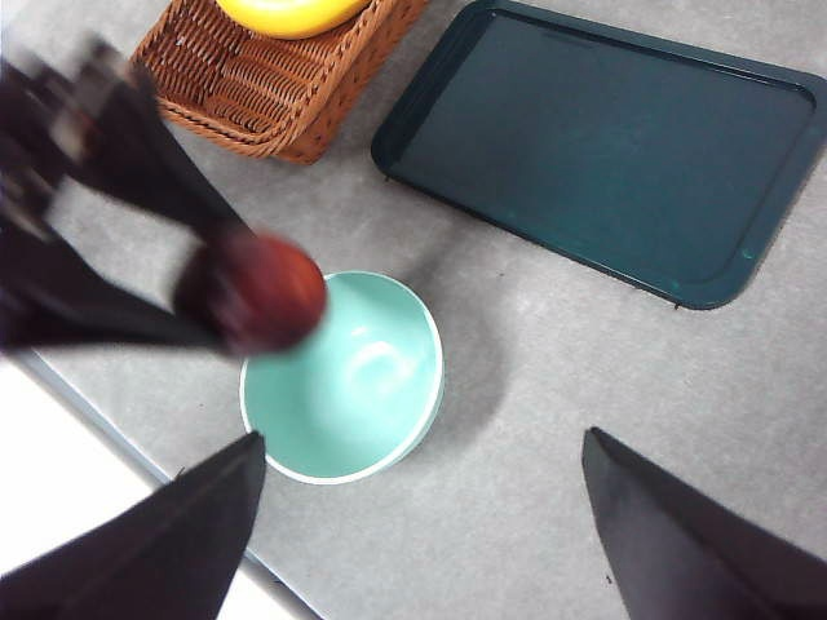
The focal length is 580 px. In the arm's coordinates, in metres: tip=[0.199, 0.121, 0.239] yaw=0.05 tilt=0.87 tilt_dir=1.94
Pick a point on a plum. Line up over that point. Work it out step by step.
Plum: pixel (265, 295)
Spot straight below the gripper: (560, 533)
Gap right in the picture ≈ -0.077 m
Gap up in the picture ≈ 0.067 m
Picture right, in the arm's axes = (cos(yaw), sin(yaw)) = (cos(0.05), sin(0.05)) = (0.999, 0.050)
Picture up, in the arm's axes = (-sin(yaw), cos(yaw)) = (-0.050, 0.999)
Move = gap right × picture right + gap up × picture up = -0.077 × (0.999, 0.050) + 0.067 × (-0.050, 0.999) = (-0.080, 0.063) m
Target = tip + move = (0.199, 0.121) + (-0.080, 0.063) = (0.119, 0.184) m
Distance to move = √((-0.080)² + 0.063²) = 0.102 m
Already lined up (within 0.02 m)? 0.102 ≥ 0.02, so no
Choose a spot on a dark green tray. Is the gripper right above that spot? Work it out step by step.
Dark green tray: pixel (607, 141)
Spot straight below the gripper: (560, 533)
Gap right in the picture ≈ 0.053 m
Gap up in the picture ≈ 0.236 m
Picture right, in the arm's axes = (cos(yaw), sin(yaw)) = (cos(0.05), sin(0.05)) = (0.999, 0.050)
Picture up, in the arm's axes = (-sin(yaw), cos(yaw)) = (-0.050, 0.999)
Move = gap right × picture right + gap up × picture up = 0.053 × (0.999, 0.050) + 0.236 × (-0.050, 0.999) = (0.041, 0.238) m
Target = tip + move = (0.199, 0.121) + (0.041, 0.238) = (0.240, 0.359) m
Distance to move = √(0.041² + 0.238²) = 0.242 m
Lined up (within 0.02 m)? 0.242 ≥ 0.02, so no
